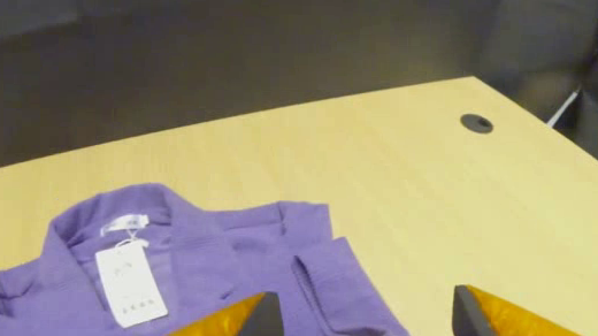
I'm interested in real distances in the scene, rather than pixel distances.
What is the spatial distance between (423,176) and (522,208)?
0.132 metres

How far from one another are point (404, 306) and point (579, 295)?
18.4 centimetres

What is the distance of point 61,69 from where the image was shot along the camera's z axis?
0.402 m

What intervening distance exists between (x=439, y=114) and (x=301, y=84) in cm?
23.0

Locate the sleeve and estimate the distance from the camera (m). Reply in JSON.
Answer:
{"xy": [351, 304], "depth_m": 0.249}

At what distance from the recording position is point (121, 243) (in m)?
0.344

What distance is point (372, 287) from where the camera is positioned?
0.270 metres

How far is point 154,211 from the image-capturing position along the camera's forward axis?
0.375m

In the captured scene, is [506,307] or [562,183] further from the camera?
[562,183]

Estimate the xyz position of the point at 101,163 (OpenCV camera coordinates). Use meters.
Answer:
(-0.280, -0.001, 0.465)

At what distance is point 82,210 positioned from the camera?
13.68 inches

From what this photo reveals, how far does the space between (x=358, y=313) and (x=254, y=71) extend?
1.321ft

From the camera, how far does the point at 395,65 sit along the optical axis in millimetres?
598

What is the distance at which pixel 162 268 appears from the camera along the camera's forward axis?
0.325m

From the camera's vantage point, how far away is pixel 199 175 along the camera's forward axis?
44.7cm

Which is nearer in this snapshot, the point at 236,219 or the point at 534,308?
the point at 534,308

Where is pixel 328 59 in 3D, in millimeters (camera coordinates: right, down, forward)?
(41, -190, 544)

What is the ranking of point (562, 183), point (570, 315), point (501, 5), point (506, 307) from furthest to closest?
point (501, 5) → point (562, 183) → point (570, 315) → point (506, 307)

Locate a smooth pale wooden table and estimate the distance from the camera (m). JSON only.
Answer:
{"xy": [533, 229], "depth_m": 0.348}
